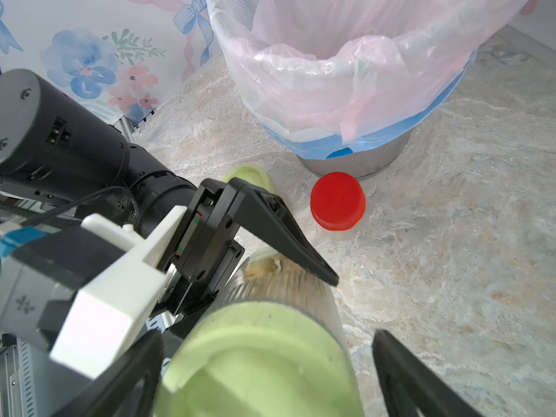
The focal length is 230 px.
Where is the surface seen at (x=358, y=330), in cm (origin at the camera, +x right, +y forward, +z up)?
(12.7, 37.3, -18.0)

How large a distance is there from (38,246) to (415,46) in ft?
0.72

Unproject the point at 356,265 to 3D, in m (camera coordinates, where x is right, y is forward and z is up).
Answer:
(0.131, 0.396, -0.090)

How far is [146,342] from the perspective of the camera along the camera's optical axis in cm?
8.3

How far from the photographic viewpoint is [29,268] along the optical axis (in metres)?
0.07

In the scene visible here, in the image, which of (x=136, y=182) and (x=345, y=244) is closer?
(x=136, y=182)

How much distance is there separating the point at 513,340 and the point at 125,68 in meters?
0.89

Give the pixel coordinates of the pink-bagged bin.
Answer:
(359,162)

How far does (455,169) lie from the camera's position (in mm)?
389

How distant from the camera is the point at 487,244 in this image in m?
0.35

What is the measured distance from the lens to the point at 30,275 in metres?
0.07

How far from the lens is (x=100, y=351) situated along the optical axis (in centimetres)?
7.5

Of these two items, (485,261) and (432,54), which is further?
(485,261)

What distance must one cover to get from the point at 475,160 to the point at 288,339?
452mm

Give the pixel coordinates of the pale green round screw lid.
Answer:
[259,364]

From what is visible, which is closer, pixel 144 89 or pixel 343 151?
pixel 343 151

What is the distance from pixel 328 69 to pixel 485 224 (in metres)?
0.35

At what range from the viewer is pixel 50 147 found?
126 millimetres

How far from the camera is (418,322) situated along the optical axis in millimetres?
354
